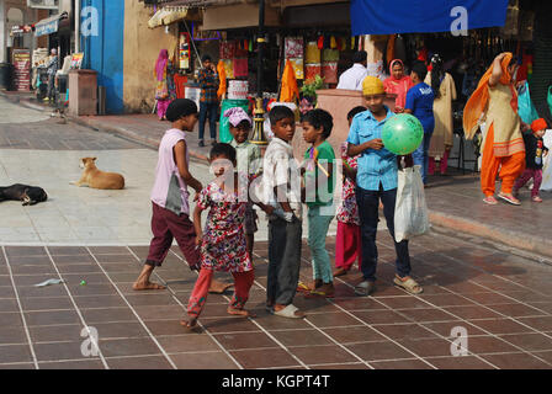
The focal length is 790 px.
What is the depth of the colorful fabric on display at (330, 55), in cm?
1715.6
